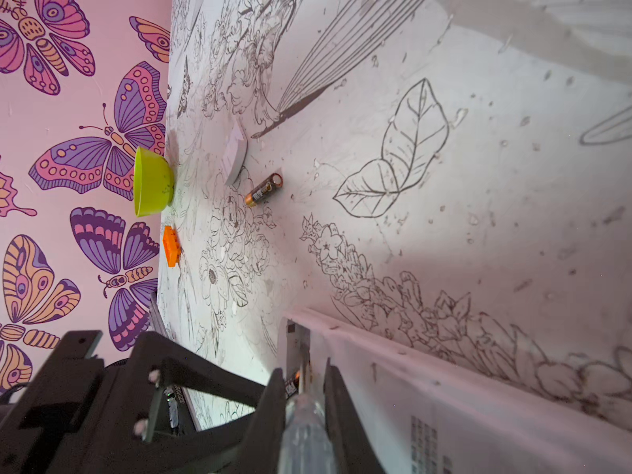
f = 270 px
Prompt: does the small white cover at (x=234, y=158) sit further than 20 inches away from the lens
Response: no

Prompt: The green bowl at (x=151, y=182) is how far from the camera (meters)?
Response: 0.41

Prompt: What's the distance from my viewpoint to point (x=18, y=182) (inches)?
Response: 18

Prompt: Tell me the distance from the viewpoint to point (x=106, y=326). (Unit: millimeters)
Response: 586

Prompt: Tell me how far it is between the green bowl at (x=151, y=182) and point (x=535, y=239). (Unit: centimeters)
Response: 47

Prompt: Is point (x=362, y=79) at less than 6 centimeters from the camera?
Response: no

